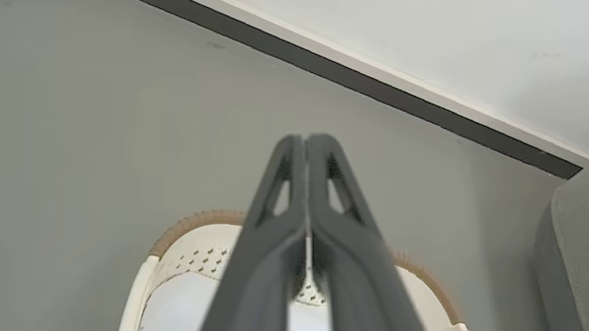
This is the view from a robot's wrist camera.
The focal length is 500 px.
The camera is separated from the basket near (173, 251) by forty-two centimetres.
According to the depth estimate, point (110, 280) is fifty-three centimetres from the camera.
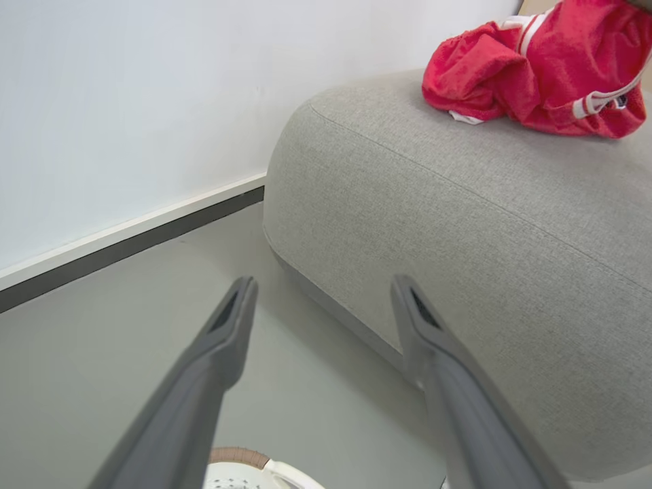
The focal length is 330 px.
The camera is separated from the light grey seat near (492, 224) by thirty-one centimetres.
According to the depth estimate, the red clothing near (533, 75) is thirty-four centimetres from the camera.
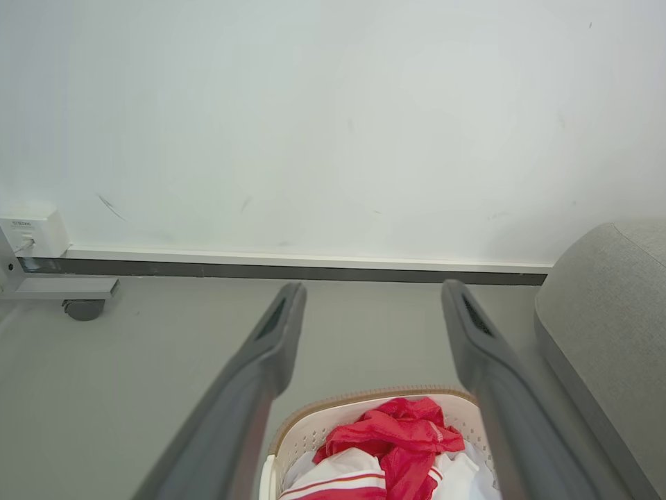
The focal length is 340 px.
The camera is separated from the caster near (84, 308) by sixty-nine centimetres.
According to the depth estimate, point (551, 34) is fifty-seven centimetres from the camera.
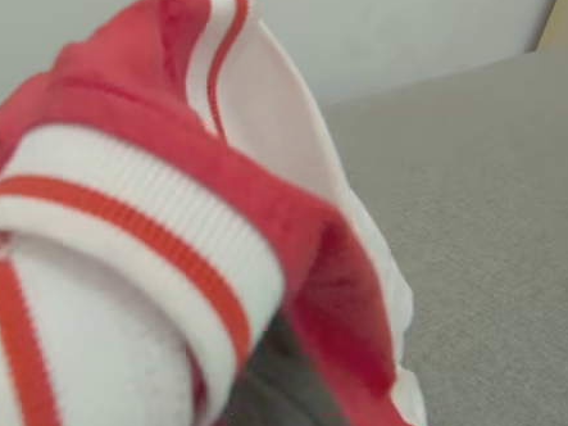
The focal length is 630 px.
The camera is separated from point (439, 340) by twenty-seven centimetres.
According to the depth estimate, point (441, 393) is twenty-five centimetres from the camera.
